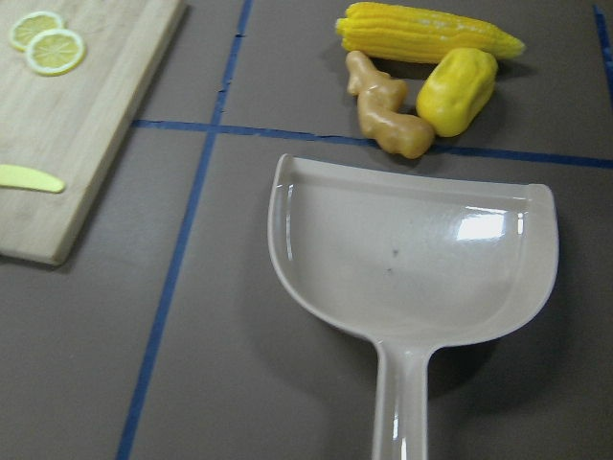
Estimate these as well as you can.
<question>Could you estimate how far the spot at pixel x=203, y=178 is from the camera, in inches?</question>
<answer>approx. 16.5 inches</answer>
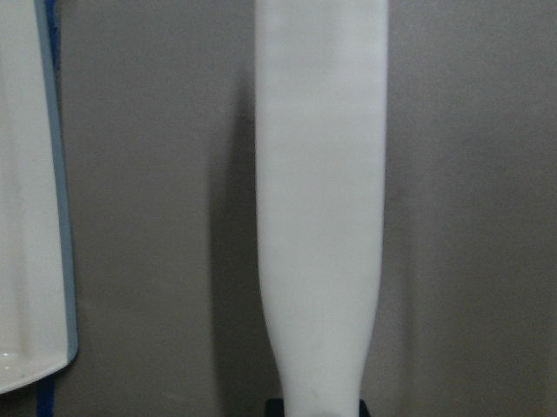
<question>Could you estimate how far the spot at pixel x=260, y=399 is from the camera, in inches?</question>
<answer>approx. 8.8 inches</answer>
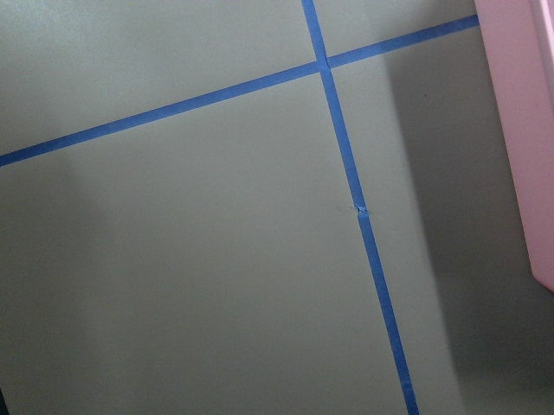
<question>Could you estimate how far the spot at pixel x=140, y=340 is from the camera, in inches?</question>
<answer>approx. 15.5 inches</answer>
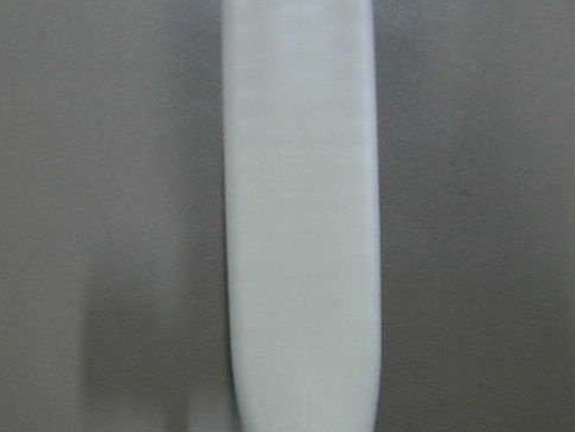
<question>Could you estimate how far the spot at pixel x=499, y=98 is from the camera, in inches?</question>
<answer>approx. 7.8 inches</answer>
